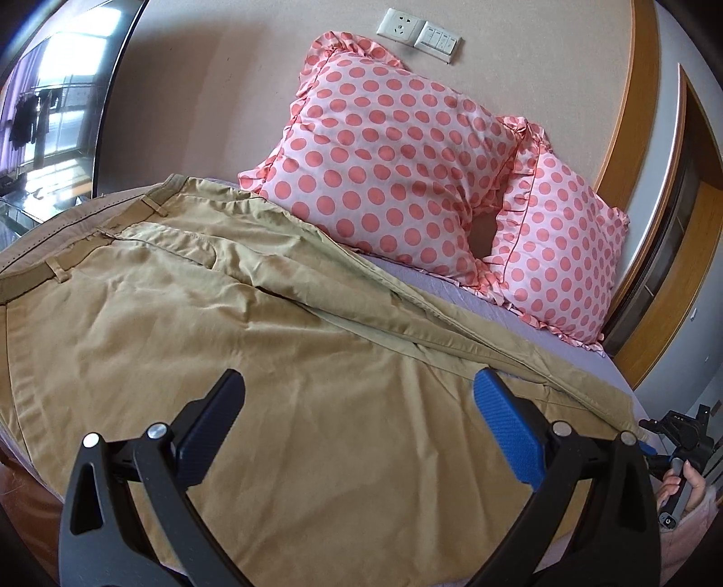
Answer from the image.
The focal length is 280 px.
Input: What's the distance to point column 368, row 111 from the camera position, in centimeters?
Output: Estimated at 41 cm.
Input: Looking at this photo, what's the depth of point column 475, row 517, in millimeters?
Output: 131 mm or so.
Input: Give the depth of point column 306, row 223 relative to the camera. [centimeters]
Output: Around 38 cm.
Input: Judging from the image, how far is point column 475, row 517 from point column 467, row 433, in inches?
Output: It's about 3 in.
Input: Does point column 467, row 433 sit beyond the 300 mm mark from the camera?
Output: no
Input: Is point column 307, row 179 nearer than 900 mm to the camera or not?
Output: yes
